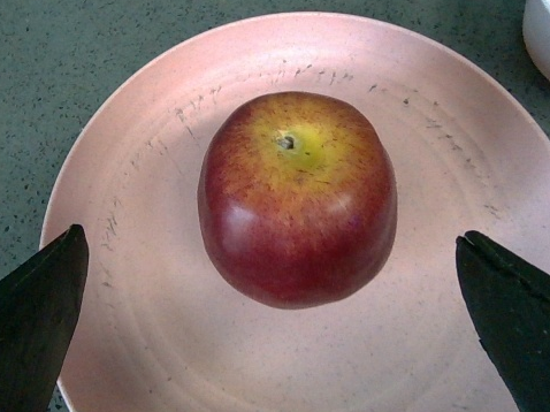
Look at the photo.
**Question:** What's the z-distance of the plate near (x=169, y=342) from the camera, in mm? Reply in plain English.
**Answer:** The camera sees the plate near (x=169, y=342) at a depth of 199 mm.

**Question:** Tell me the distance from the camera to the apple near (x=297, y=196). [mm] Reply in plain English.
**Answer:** In camera coordinates, the apple near (x=297, y=196) has a depth of 144 mm.

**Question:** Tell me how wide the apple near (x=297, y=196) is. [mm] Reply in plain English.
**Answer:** The real-world width of the apple near (x=297, y=196) is close to 69 mm.

